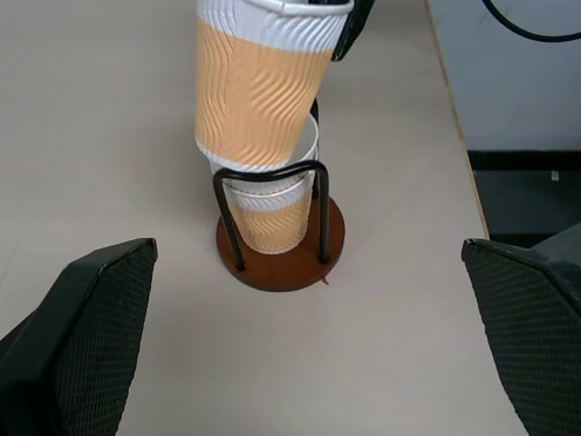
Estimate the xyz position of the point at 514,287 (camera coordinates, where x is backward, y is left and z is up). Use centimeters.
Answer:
(-8.6, -4.1, -1.3)

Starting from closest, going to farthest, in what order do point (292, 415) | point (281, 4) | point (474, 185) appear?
point (281, 4), point (292, 415), point (474, 185)

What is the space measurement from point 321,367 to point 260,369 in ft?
0.14

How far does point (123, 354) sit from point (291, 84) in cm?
16.5

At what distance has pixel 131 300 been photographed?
0.281 ft

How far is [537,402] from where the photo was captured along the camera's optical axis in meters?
0.08

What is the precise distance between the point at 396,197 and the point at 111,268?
0.34 metres

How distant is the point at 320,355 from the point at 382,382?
0.145 feet

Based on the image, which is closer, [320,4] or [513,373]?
[513,373]

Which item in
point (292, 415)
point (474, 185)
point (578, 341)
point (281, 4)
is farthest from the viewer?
point (474, 185)

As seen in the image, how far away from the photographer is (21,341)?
0.198 feet

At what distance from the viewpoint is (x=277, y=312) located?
1.122ft

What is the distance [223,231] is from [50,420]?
0.31m

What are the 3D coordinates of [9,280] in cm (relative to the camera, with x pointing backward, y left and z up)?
(-36.5, 23.1, -5.2)

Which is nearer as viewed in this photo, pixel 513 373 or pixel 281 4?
pixel 513 373

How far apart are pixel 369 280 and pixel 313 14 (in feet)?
0.70

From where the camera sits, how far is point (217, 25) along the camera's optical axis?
20.2 centimetres

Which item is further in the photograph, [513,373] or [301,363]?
[301,363]

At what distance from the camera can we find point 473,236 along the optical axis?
1.223 ft

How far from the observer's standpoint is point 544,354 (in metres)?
0.08

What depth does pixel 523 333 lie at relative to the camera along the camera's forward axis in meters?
0.08

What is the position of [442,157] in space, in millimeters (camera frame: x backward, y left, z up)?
(-418, -133, 53)

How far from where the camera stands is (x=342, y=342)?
32.8 cm
